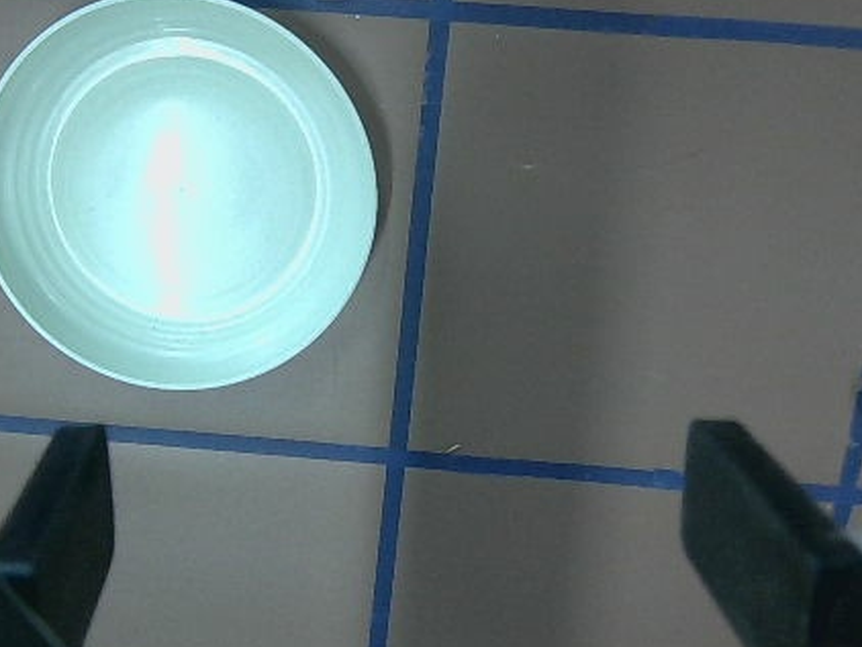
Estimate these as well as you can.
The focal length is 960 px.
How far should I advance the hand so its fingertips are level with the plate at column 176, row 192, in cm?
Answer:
Around 32.5cm forward.
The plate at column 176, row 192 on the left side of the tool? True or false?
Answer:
True
